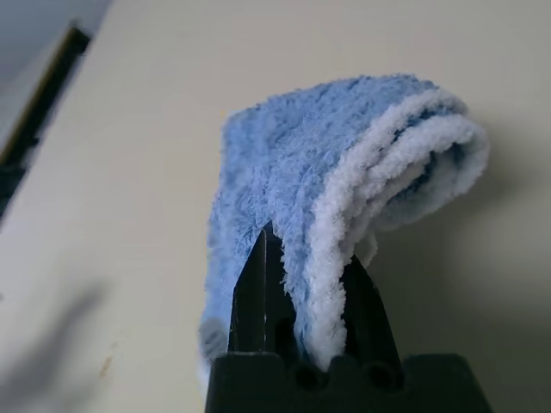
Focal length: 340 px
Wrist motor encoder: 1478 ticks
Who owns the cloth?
Can't tell from the photo.
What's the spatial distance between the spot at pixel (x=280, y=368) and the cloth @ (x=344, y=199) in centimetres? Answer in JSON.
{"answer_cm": 4.2}
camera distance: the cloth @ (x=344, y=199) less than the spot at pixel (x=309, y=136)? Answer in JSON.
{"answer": true}
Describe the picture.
A black gripper is at a folded, fluffy blue cloth with white edging, on a pale surface.
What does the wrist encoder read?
The wrist encoder reads 1478 ticks.
